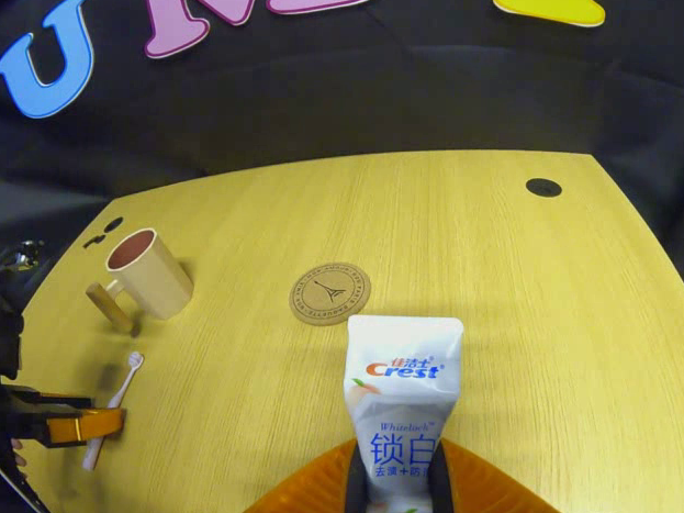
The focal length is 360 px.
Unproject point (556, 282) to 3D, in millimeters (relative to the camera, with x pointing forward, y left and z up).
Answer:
(326, -226, -27)

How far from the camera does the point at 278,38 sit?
422 mm

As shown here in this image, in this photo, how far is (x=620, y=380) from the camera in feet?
0.722

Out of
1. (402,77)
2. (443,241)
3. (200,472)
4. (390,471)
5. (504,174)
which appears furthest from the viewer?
(504,174)

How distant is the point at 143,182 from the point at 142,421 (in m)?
0.616

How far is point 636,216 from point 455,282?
309 mm

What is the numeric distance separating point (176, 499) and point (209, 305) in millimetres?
261

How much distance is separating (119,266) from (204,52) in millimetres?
380

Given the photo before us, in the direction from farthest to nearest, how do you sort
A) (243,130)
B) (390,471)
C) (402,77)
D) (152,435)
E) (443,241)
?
1. (243,130)
2. (402,77)
3. (443,241)
4. (152,435)
5. (390,471)

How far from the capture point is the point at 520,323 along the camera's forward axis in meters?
0.300

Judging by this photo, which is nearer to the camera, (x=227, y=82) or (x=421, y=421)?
(x=421, y=421)

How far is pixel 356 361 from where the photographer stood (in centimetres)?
12.6

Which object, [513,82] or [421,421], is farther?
[513,82]

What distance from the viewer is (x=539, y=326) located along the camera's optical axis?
11.46 inches

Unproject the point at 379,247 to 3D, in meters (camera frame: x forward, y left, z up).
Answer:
(0.435, -0.045, 0.013)

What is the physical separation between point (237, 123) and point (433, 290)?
473 mm

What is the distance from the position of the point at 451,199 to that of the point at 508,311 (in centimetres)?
23.0

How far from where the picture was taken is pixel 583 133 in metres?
0.470

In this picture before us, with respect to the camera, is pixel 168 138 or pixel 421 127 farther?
pixel 168 138

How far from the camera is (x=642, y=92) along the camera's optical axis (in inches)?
13.88

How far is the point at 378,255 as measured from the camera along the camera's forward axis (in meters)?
0.423

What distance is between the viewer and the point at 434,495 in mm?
81

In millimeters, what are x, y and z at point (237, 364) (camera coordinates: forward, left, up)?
(340, 111, -122)
